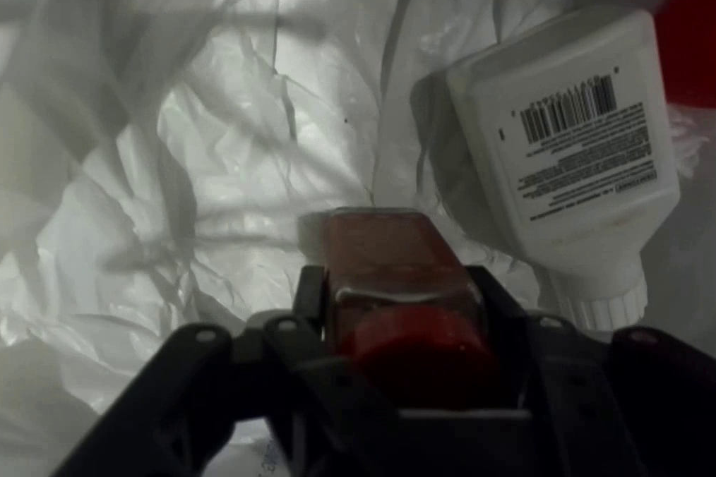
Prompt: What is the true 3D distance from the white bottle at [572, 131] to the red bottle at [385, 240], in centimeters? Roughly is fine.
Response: 7

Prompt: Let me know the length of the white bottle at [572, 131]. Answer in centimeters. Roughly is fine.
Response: 9

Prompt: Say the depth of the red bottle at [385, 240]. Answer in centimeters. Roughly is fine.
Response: 17

